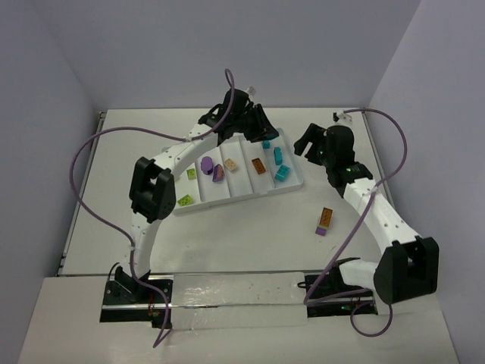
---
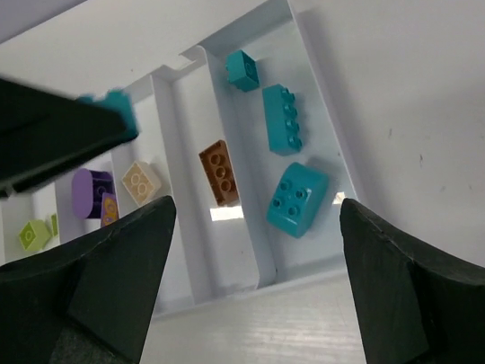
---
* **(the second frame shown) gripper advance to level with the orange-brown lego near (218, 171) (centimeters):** 15.1
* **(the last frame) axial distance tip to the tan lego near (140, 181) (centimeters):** 16.0
